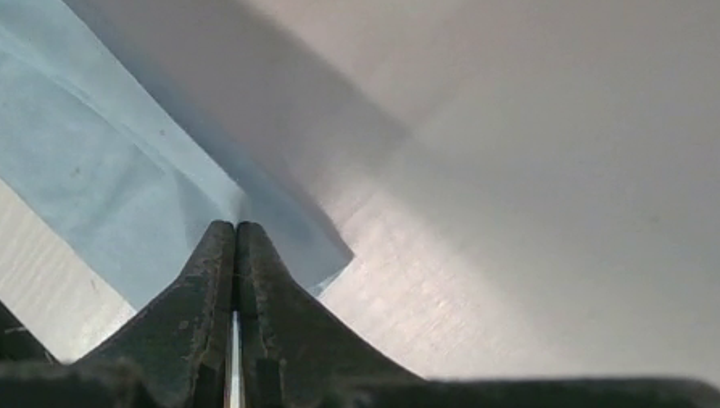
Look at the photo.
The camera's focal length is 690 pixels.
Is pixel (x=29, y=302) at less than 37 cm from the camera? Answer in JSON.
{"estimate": true}
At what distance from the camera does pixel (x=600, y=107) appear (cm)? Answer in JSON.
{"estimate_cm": 16.5}
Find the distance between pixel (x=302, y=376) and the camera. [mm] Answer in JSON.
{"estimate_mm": 73}
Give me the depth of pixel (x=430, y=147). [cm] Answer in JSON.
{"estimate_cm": 17.6}
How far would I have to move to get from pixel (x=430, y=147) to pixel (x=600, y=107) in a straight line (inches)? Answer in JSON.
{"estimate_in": 1.5}
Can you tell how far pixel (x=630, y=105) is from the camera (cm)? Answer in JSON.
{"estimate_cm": 16.3}
